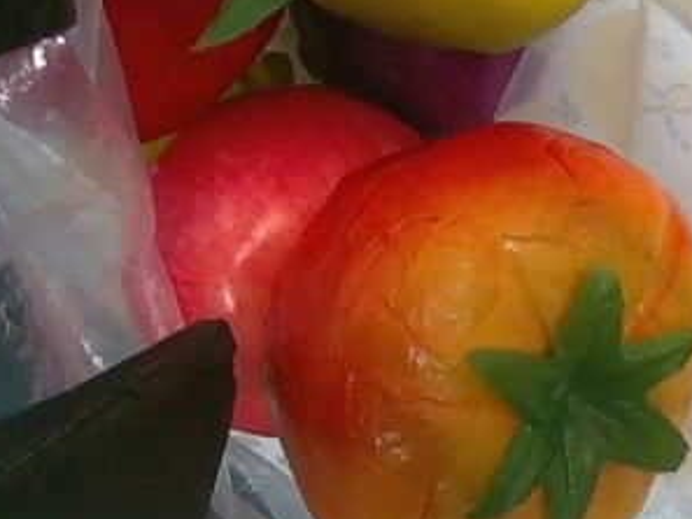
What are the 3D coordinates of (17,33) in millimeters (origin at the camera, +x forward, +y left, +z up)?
(100, 34, 24)

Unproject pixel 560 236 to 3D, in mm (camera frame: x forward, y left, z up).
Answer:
(132, -31, 3)

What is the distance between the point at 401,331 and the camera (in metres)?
0.130

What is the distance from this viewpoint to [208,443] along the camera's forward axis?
142 mm

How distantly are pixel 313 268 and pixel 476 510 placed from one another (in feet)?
0.144

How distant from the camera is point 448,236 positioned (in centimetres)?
13.2

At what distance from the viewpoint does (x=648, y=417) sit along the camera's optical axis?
138 mm

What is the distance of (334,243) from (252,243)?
0.153 feet

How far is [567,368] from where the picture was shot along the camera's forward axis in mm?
131

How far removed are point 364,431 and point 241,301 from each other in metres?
0.062

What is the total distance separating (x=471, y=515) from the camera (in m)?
0.132

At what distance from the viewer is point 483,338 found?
5.06 inches

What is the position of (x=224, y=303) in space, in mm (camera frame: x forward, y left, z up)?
(189, 23, -9)

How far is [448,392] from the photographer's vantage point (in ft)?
0.421

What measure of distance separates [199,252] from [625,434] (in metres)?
0.093

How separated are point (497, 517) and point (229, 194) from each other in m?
0.088

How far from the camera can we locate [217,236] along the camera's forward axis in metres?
0.189
